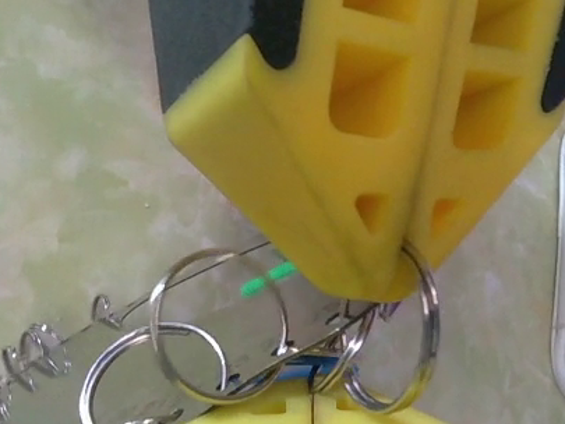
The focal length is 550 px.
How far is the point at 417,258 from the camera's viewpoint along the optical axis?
0.073m

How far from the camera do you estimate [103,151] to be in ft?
0.864

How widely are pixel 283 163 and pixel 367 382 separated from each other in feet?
0.905

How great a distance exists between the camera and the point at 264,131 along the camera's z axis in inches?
2.33

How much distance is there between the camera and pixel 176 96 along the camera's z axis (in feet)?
0.243

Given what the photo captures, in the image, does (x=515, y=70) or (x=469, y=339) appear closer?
(x=515, y=70)

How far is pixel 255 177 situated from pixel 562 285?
0.411 m

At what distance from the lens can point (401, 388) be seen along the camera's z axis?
1.061 ft

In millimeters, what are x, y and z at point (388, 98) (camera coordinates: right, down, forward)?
(13, -14, 65)

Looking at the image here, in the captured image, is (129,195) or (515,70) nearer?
(515,70)

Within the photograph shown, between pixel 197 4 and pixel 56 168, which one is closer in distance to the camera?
pixel 197 4

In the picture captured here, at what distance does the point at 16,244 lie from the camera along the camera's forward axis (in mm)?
236

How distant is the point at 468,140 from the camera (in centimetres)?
7.7

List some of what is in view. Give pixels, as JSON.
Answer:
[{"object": "blue key", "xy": [300, 370]}, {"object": "silver split ring", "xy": [426, 308]}]

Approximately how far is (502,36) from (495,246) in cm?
35.0

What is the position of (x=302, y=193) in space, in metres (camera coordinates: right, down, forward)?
(0.002, -0.002, 0.064)

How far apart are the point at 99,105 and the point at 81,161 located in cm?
3.0

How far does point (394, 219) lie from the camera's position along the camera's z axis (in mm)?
69
